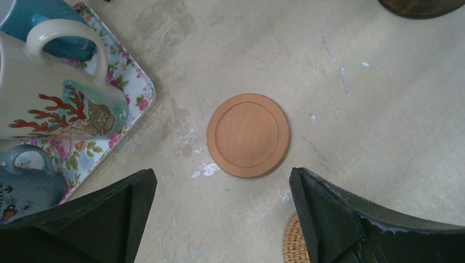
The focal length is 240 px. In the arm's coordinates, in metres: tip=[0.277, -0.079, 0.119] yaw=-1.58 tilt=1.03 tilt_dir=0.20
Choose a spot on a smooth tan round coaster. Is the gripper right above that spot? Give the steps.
Smooth tan round coaster: pixel (247, 131)
Spot straight below the gripper: (259, 173)
Gap right in the picture ≈ -0.011 m
Gap up in the picture ≈ 0.044 m
Picture right, in the arm's axes = (cos(yaw), sin(yaw)) = (cos(-1.58), sin(-1.58)) = (-0.009, -1.000)
Picture up, in the arm's axes = (-sin(yaw), cos(yaw)) = (1.000, -0.009)
Move = gap right × picture right + gap up × picture up = -0.011 × (-0.009, -1.000) + 0.044 × (1.000, -0.009) = (0.044, 0.011) m
Goal = tip + move = (0.277, -0.079) + (0.044, 0.011) = (0.321, -0.068) m
Distance to move = √(0.044² + 0.011²) = 0.045 m
Lined up (within 0.02 m)? 0.045 ≥ 0.02, so no
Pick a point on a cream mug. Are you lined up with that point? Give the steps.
Cream mug: pixel (60, 102)
Spot straight below the gripper: (259, 173)
Gap right in the picture ≈ -0.163 m
Gap up in the picture ≈ 0.063 m
Picture right, in the arm's axes = (cos(yaw), sin(yaw)) = (cos(-1.58), sin(-1.58)) = (-0.009, -1.000)
Picture up, in the arm's axes = (-sin(yaw), cos(yaw)) = (1.000, -0.009)
Move = gap right × picture right + gap up × picture up = -0.163 × (-0.009, -1.000) + 0.063 × (1.000, -0.009) = (0.064, 0.162) m
Goal = tip + move = (0.277, -0.079) + (0.064, 0.162) = (0.341, 0.083) m
Distance to move = √(0.064² + 0.162²) = 0.174 m
Lined up (within 0.02 m)? 0.174 ≥ 0.02, so no
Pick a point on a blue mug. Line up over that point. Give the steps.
Blue mug: pixel (23, 13)
Spot straight below the gripper: (259, 173)
Gap right in the picture ≈ -0.219 m
Gap up in the picture ≈ 0.160 m
Picture right, in the arm's axes = (cos(yaw), sin(yaw)) = (cos(-1.58), sin(-1.58)) = (-0.009, -1.000)
Picture up, in the arm's axes = (-sin(yaw), cos(yaw)) = (1.000, -0.009)
Move = gap right × picture right + gap up × picture up = -0.219 × (-0.009, -1.000) + 0.160 × (1.000, -0.009) = (0.162, 0.218) m
Goal = tip + move = (0.277, -0.079) + (0.162, 0.218) = (0.439, 0.139) m
Distance to move = √(0.162² + 0.218²) = 0.272 m
Already lined up (within 0.02 m)? 0.272 ≥ 0.02, so no
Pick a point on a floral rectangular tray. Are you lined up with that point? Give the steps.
Floral rectangular tray: pixel (76, 155)
Spot straight below the gripper: (259, 173)
Gap right in the picture ≈ -0.254 m
Gap up in the picture ≈ 0.022 m
Picture right, in the arm's axes = (cos(yaw), sin(yaw)) = (cos(-1.58), sin(-1.58)) = (-0.009, -1.000)
Picture up, in the arm's axes = (-sin(yaw), cos(yaw)) = (1.000, -0.009)
Move = gap right × picture right + gap up × picture up = -0.254 × (-0.009, -1.000) + 0.022 × (1.000, -0.009) = (0.024, 0.254) m
Goal = tip + move = (0.277, -0.079) + (0.024, 0.254) = (0.301, 0.175) m
Distance to move = √(0.024² + 0.254²) = 0.255 m
Lined up (within 0.02 m)? 0.255 ≥ 0.02, so no
